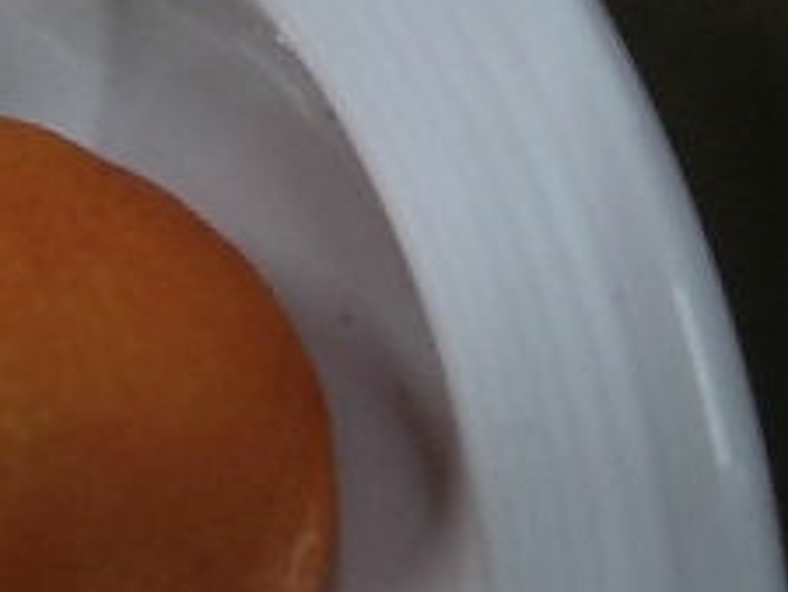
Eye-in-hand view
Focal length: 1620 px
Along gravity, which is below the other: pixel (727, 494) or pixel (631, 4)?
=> Pixel (631, 4).
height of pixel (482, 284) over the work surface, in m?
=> About 0.03 m.
